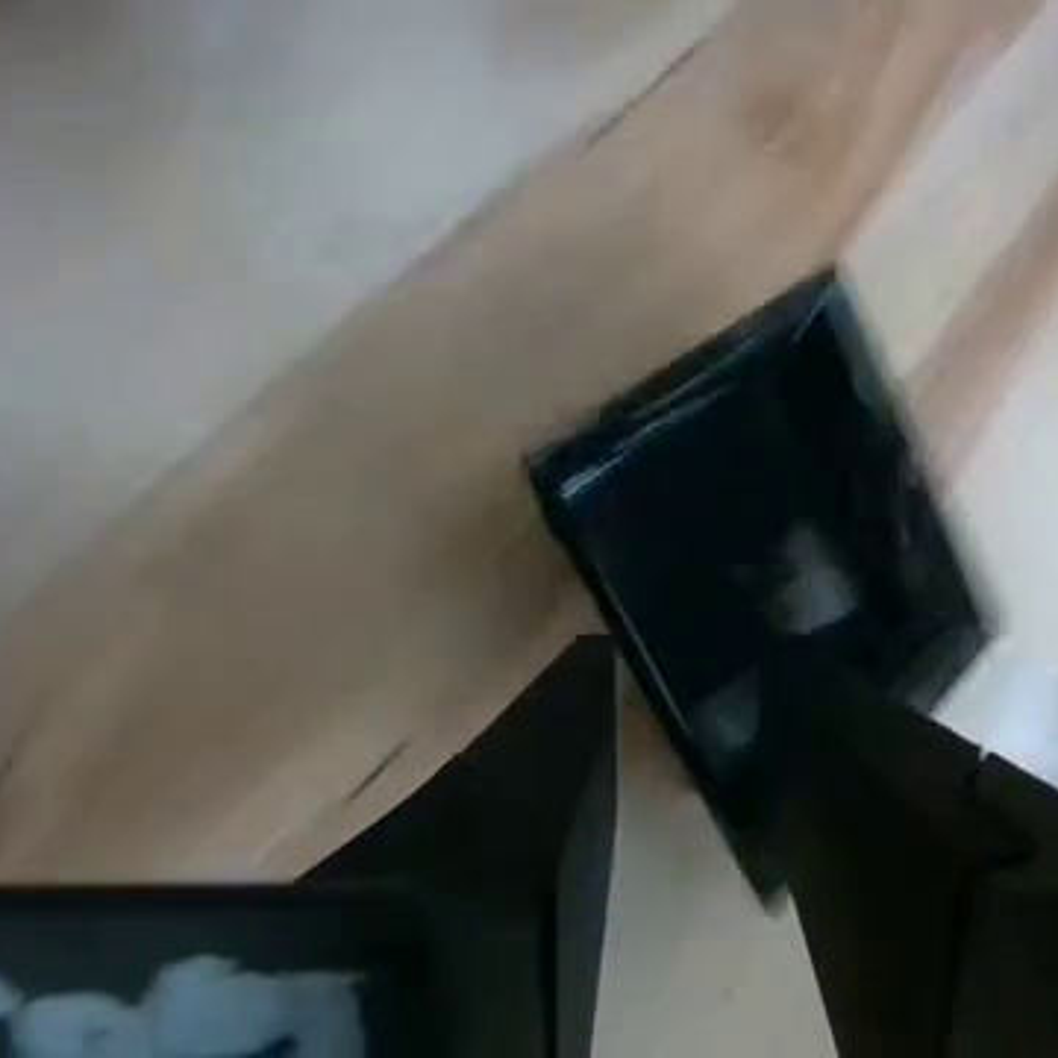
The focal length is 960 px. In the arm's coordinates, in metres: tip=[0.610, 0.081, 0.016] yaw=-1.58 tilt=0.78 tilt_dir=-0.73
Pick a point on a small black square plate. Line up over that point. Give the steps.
Small black square plate: at (786, 545)
Spot straight below the gripper: (672, 694)
Gap right in the picture ≈ 0.018 m
Gap up in the picture ≈ 0.020 m
Picture right, in the arm's axes = (cos(yaw), sin(yaw)) = (cos(-1.58), sin(-1.58)) = (-0.009, -1.000)
Picture up, in the arm's axes = (-sin(yaw), cos(yaw)) = (1.000, -0.009)
Move = gap right × picture right + gap up × picture up = 0.018 × (-0.009, -1.000) + 0.020 × (1.000, -0.009) = (0.020, -0.018) m
Goal = tip + move = (0.610, 0.081) + (0.020, -0.018) = (0.630, 0.063) m
Length of the move = √(0.020² + (-0.018)²) = 0.027 m
Lined up to begin with (within 0.02 m)? 0.027 ≥ 0.02, so no
